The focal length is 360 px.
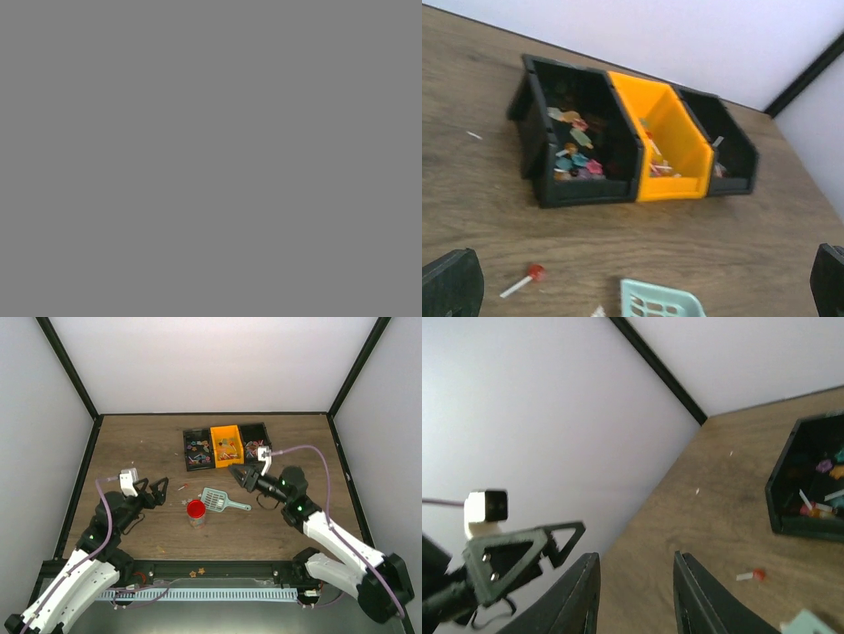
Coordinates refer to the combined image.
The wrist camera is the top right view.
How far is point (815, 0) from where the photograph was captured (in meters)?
0.731

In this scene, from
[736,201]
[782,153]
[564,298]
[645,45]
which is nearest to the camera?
[564,298]

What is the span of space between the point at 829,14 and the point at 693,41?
33.3cm

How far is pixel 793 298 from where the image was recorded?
1.668 ft

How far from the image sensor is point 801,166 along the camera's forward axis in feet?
2.735

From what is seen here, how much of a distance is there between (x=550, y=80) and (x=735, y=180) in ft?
1.023

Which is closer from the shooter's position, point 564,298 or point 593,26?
point 564,298

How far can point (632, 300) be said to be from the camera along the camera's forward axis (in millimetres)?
370

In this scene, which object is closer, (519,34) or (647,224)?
(647,224)

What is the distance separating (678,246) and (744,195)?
0.693 ft

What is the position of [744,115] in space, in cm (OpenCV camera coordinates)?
(27.3, -10.4, 85.9)

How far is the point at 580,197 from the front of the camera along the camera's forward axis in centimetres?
38.5

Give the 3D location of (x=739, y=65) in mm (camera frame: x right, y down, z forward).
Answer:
(249, -218, 819)

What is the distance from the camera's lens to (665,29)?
685 mm

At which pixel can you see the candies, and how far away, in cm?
(572, 158), 45.5 cm

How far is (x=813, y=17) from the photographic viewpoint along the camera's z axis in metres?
0.767

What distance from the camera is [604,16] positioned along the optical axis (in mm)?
627

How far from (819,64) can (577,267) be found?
80.4 centimetres
